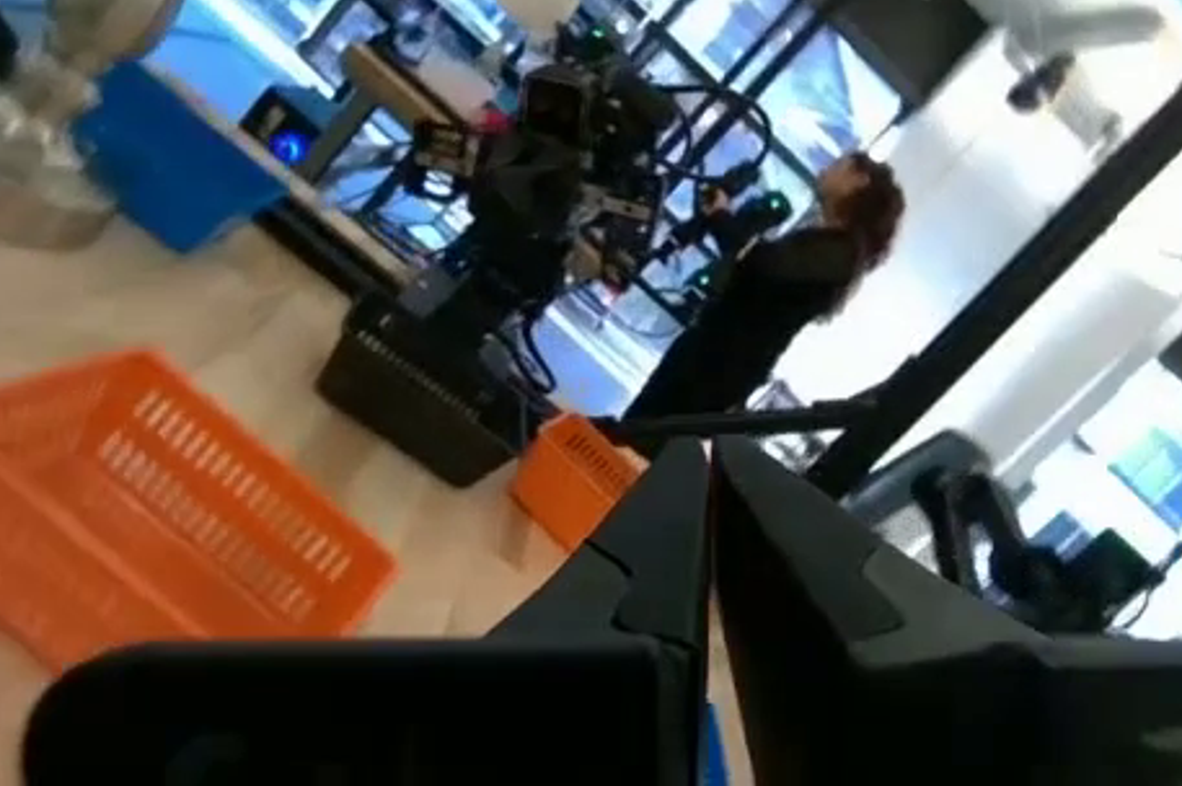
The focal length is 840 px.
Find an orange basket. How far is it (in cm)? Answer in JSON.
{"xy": [234, 552], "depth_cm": 37.3}
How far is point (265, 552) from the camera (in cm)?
37.4
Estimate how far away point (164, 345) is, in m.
0.485
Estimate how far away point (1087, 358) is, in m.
3.745
